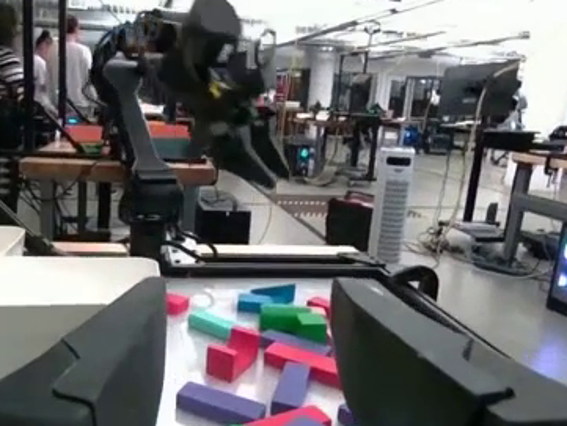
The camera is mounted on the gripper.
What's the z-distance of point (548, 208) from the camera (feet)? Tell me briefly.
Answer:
It's 12.0 ft away.
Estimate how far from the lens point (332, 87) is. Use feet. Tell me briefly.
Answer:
Close to 17.2 ft.
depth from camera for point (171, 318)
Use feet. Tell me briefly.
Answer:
Somewhere near 2.0 ft.
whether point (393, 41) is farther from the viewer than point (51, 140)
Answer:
yes
